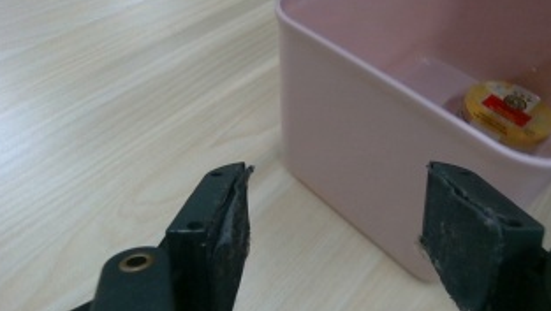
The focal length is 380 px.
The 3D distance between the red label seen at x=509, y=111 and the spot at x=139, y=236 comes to 0.295 metres.
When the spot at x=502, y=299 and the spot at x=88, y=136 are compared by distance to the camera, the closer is the spot at x=502, y=299.
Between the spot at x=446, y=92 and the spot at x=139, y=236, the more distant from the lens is the spot at x=446, y=92.
